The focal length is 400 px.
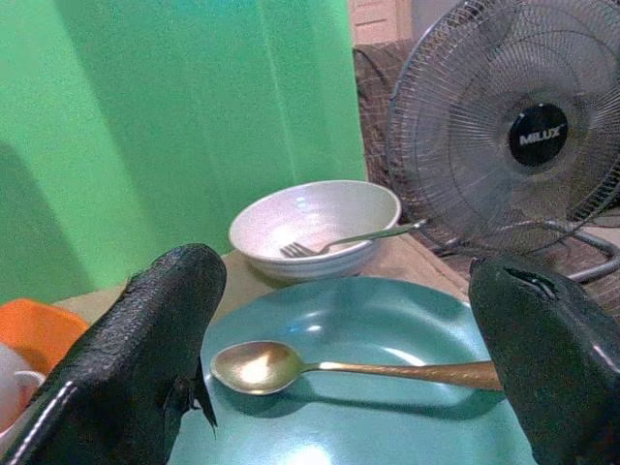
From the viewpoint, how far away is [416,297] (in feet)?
0.929

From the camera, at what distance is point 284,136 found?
41.9 cm

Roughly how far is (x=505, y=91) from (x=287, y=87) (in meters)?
0.369

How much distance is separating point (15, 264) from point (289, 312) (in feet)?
1.008

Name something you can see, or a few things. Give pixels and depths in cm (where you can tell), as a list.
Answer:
- gold spoon (320, 366): 26.1 cm
- fork (339, 239)

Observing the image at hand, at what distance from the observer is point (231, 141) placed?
0.408 meters

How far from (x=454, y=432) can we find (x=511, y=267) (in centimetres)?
16.6

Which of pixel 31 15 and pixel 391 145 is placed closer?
pixel 31 15

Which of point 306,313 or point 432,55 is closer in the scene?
point 306,313

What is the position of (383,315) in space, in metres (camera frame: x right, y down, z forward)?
(0.052, 0.061, 0.291)

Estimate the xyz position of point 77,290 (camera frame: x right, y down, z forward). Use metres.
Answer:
(-0.261, 0.064, 0.433)

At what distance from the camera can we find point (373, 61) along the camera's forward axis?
838 millimetres

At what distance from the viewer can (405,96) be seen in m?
0.599

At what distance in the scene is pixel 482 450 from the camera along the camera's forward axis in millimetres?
198

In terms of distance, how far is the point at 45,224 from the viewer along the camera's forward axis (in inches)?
15.69

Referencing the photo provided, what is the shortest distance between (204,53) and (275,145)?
111mm

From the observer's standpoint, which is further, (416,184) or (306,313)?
(416,184)

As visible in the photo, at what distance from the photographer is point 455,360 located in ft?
0.802
